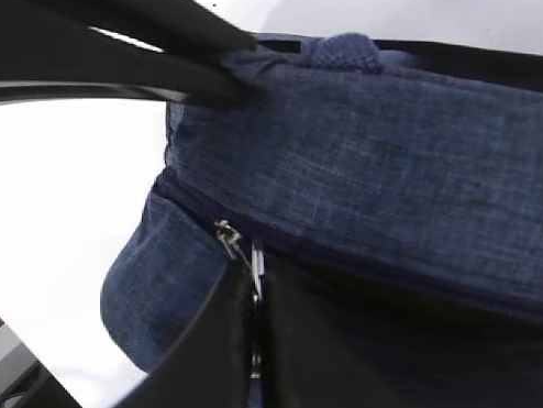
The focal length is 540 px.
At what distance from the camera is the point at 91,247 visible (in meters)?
0.398

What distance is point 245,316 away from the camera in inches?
3.80

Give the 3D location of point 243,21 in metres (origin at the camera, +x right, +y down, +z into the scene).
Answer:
(-0.019, -0.121, 0.355)

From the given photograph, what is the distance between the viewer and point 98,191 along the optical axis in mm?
395

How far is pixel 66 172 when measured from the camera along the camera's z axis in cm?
39.9

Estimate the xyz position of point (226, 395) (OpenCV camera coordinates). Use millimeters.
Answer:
(-6, 25, 71)

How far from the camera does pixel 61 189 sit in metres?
0.400

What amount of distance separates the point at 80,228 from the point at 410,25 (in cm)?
26.9

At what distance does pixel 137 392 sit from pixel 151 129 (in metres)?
0.331

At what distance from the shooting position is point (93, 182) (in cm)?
39.6

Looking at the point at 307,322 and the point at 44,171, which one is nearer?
the point at 307,322

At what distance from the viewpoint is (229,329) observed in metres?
0.088

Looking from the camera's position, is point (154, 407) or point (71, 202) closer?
point (154, 407)

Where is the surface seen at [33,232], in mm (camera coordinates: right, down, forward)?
(-179, 21, 405)

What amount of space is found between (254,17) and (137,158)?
0.426 ft

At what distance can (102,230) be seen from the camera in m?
0.396

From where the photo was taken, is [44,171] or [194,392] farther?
[44,171]

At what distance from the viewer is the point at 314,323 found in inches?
3.57

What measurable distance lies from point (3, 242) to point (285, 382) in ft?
1.285

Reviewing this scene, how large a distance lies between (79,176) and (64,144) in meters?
0.027
